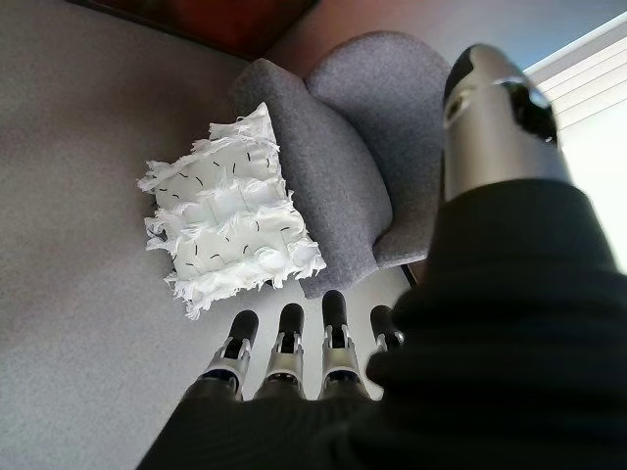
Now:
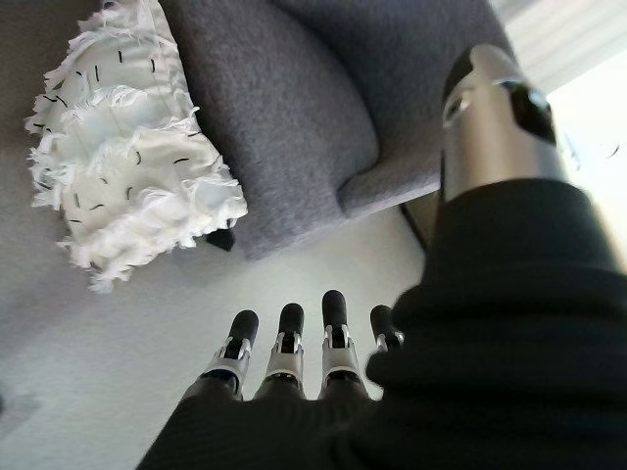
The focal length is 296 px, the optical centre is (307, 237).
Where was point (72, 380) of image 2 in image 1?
[174, 390]
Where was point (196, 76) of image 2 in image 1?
[286, 166]
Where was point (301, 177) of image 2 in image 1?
[353, 239]
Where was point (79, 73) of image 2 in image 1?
[217, 164]
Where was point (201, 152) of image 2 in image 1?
[296, 223]
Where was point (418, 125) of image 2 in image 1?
[425, 197]
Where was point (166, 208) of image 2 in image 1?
[271, 260]
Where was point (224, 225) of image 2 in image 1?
[311, 274]
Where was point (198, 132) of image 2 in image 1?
[295, 209]
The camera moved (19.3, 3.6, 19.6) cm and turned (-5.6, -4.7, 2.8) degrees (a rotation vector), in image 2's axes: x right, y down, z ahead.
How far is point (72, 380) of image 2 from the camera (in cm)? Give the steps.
Match in image 1: (174, 390)
Lens distortion: small
Corrected for the turn = (174, 390) rotated by (5.6, 4.7, -2.8) degrees = (214, 356)
Disparity in x = 214 - 72 = 142 px
Pixels from centre = 214 - 307 = -93 px
Depth = (focal length * move right - pixels from centre * move ahead) / disparity = (296 * 19.3 - (-93) * 19.6) / 142 = (5712.8 - (-1822.8)) / 142 = 7535.6 / 142 = 53.1 cm
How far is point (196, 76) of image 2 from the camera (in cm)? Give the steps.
Match in image 1: (286, 166)
Lens distortion: small
Corrected for the turn = (286, 166) rotated by (5.6, 4.7, -2.8) degrees = (306, 135)
Disparity in x = 306 - 196 = 110 px
Pixels from centre = 306 - 307 = -1 px
Depth = (focal length * move right - pixels from centre * move ahead) / disparity = (296 * 19.3 - (-1) * 19.6) / 110 = (5712.8 - (-19.6)) / 110 = 5732.4 / 110 = 52.1 cm
